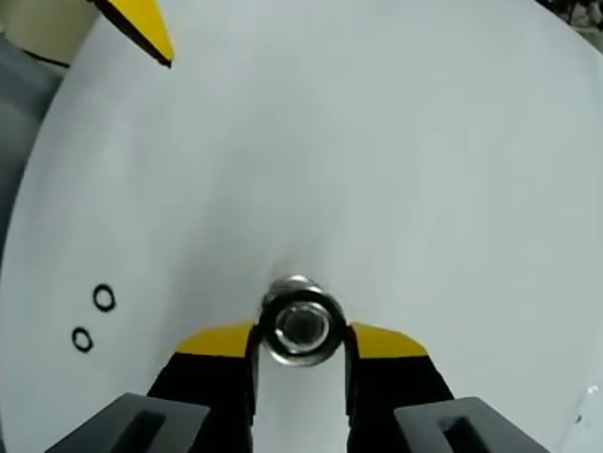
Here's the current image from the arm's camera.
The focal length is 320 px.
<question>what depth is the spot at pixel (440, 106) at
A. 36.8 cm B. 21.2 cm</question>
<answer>B</answer>
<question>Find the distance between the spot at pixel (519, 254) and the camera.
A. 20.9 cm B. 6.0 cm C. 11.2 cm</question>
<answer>A</answer>
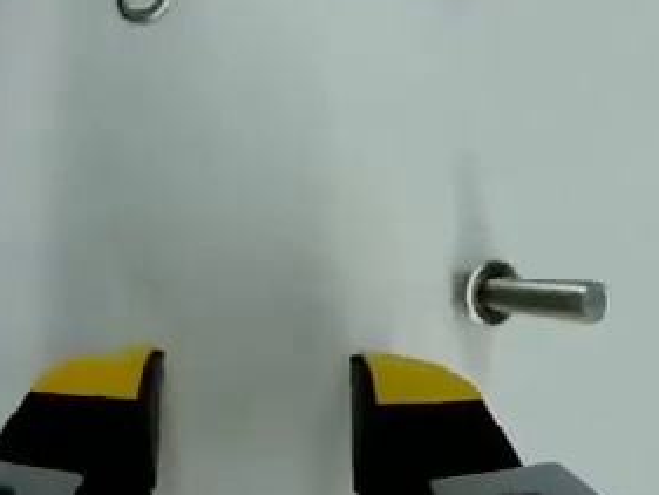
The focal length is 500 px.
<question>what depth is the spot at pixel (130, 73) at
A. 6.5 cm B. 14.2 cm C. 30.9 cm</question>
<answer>B</answer>
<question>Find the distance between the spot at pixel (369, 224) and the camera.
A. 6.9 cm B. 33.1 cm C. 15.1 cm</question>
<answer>C</answer>
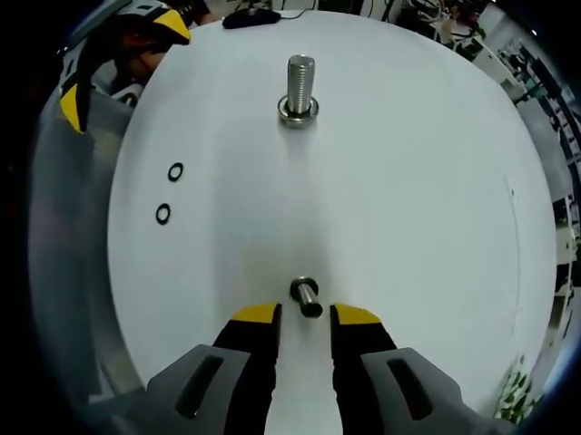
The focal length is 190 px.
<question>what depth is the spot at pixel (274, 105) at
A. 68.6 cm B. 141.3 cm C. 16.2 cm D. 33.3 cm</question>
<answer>C</answer>
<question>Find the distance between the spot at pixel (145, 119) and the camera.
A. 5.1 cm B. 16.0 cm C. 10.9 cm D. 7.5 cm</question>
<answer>B</answer>
